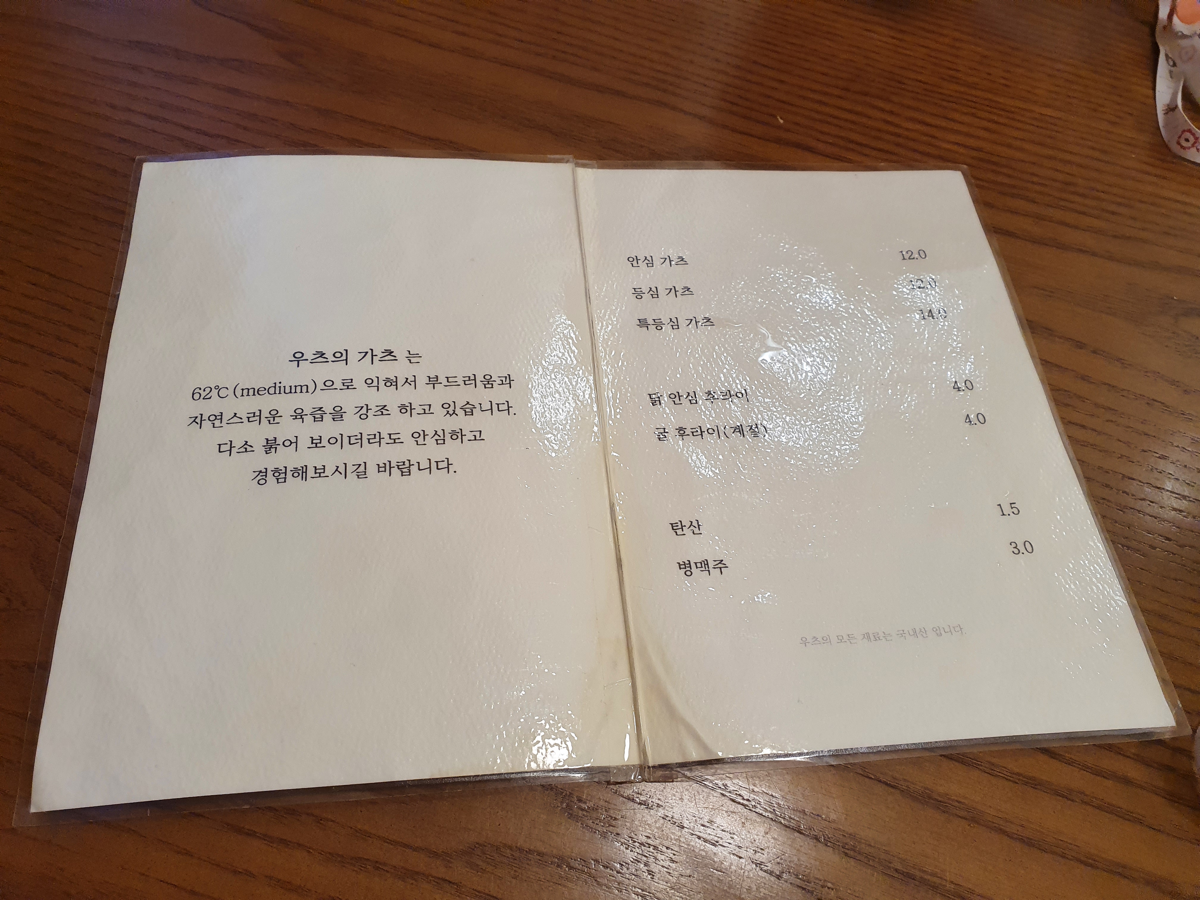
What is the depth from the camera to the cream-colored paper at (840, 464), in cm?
28.8
